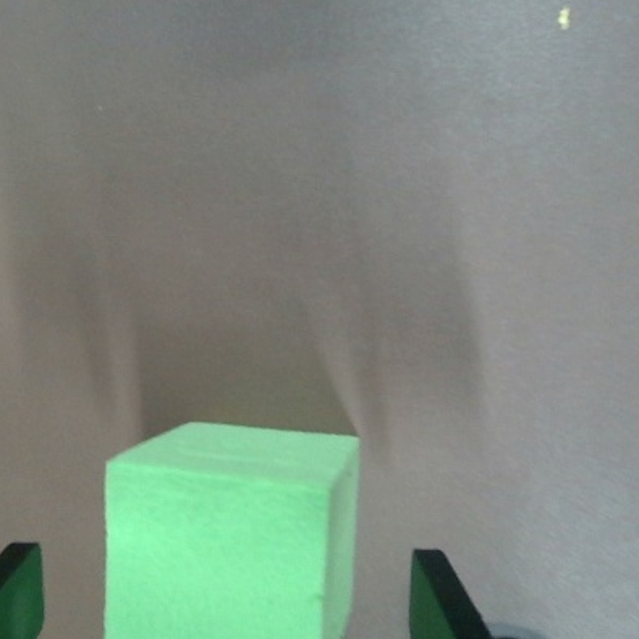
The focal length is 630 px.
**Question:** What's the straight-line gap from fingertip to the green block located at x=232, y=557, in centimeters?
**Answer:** approximately 1.1 centimeters

